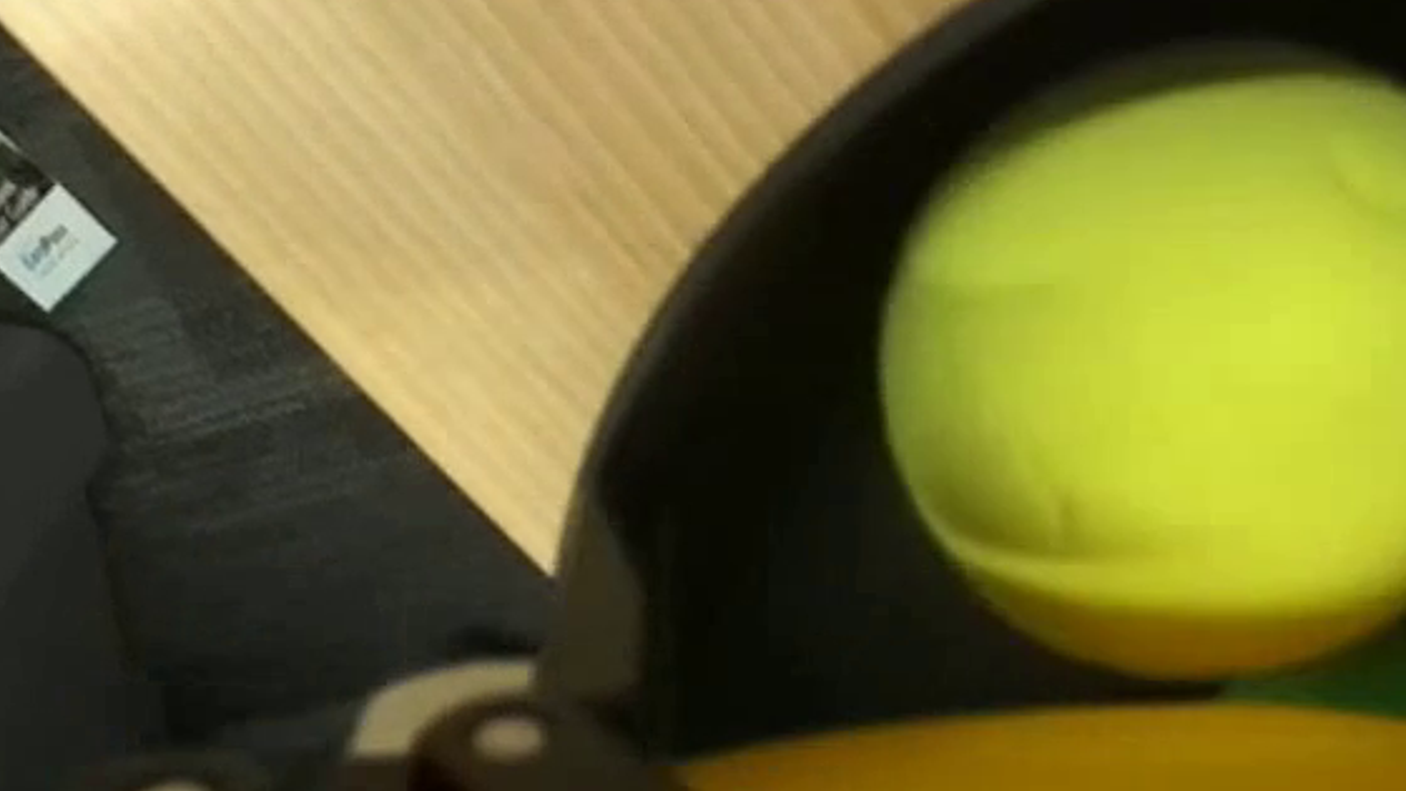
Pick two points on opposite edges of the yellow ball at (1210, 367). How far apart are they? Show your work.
Real size: about 5.4 cm
Opposite edges: (1126, 93), (1302, 664)
Size in pixels = sqrt((1302 - 1126)^2 + (664 - 93)^2) = 598 px
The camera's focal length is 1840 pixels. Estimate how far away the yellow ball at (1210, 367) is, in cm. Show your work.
Distance from the camera = focal length * real size / size in pixels = 1840 * 5.4 / 598 = 16.6 cm
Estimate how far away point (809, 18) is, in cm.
20.2
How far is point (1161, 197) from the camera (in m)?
0.158
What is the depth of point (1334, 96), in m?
0.162
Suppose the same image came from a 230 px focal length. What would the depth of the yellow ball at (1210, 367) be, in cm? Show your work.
Distance from the camera = focal length * real size / size in pixels = 230 * 5.4 / 598 = 2.1 cm
